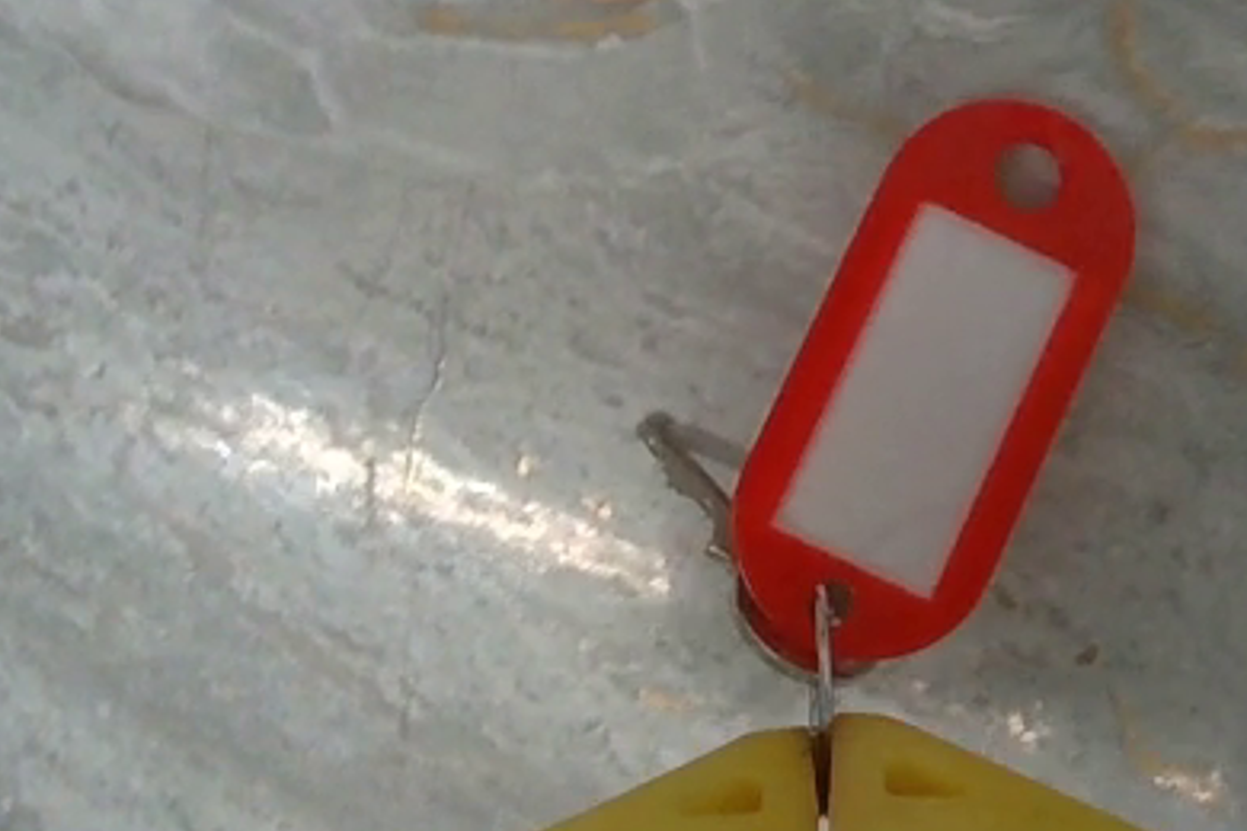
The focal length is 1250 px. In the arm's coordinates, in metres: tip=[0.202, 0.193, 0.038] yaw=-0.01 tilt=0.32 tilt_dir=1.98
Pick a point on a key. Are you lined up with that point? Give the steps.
Key: at (938, 388)
Where the gripper would land: (853, 656)
Error right in the picture: about 0.008 m
Error up in the picture: about 0.028 m
Picture right, in the arm's axes = (cos(yaw), sin(yaw)) = (cos(-0.01), sin(-0.01)) = (1.000, -0.010)
Picture up, in the arm's axes = (-sin(yaw), cos(yaw)) = (0.010, 1.000)
Move = error right * picture right + error up * picture up = 0.008 * (1.000, -0.010) + 0.028 * (0.010, 1.000) = (0.008, 0.028) m
Target = tip + move = (0.202, 0.193) + (0.008, 0.028) = (0.210, 0.221) m
Distance to move = sqrt(0.008^2 + 0.028^2) = 0.029 m
Lined up (within 0.02 m)? 0.029 >= 0.02, so no
